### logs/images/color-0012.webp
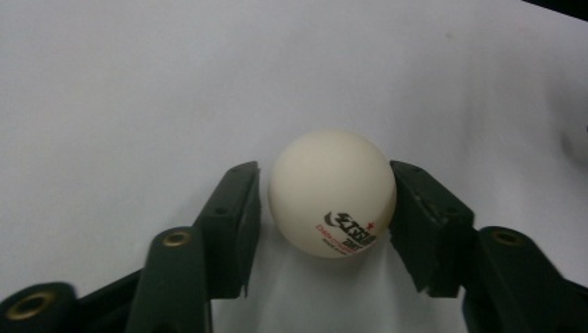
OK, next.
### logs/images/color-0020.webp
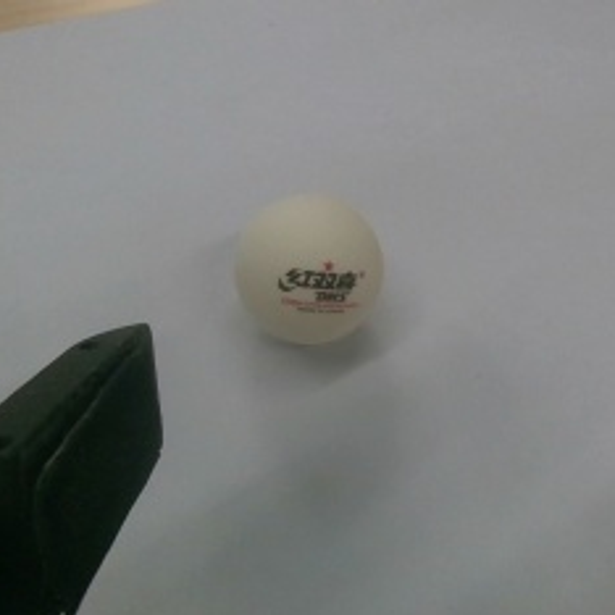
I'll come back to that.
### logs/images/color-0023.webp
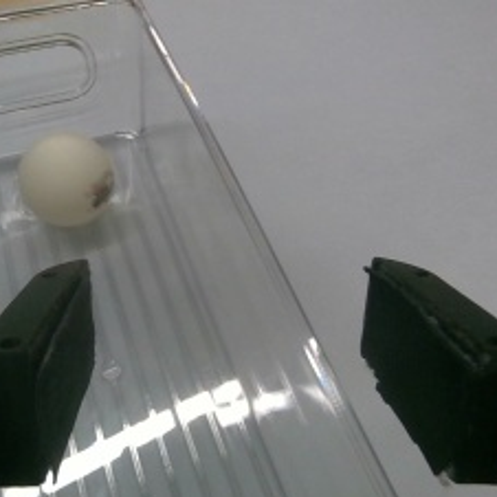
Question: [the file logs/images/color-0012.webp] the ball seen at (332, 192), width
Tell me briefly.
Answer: Around 3.2 centimetres across.

